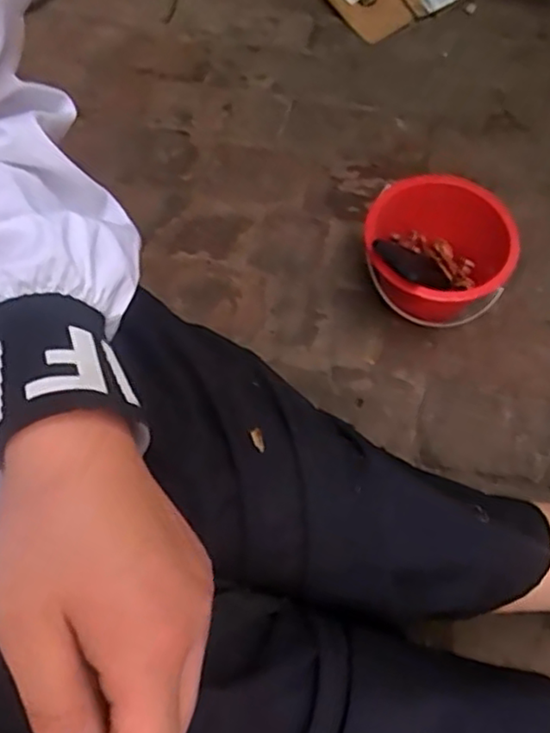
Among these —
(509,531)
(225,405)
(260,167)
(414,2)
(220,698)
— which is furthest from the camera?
(414,2)

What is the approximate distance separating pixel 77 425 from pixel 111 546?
4.7 centimetres

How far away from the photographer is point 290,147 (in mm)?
1052

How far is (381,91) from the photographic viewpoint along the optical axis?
1.052 meters

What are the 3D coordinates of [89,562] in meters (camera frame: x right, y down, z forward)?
(-0.062, 0.065, 0.221)

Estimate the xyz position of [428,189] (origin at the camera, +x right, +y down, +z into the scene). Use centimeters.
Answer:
(19.3, -22.2, 81.0)

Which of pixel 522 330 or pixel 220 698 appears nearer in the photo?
pixel 220 698

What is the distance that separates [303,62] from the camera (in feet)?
3.639

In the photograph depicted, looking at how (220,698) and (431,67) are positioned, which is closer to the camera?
(220,698)

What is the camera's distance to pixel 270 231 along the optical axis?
94.2cm

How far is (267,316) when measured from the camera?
89.9 centimetres

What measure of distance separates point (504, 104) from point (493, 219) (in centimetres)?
34.4

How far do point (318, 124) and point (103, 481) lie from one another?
3.058 feet

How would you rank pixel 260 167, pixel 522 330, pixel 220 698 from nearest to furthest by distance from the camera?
pixel 220 698, pixel 522 330, pixel 260 167

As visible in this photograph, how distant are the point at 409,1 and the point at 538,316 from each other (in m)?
0.625

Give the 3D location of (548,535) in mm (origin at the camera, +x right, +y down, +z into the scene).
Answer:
(236, 146, 555)

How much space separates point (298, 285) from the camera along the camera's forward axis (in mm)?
891

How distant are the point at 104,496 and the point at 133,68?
1011 millimetres

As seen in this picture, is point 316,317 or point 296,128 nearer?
point 316,317

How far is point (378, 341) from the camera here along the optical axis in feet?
2.792

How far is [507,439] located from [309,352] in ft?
0.885

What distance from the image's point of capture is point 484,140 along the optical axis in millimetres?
977

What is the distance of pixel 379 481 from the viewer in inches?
20.41
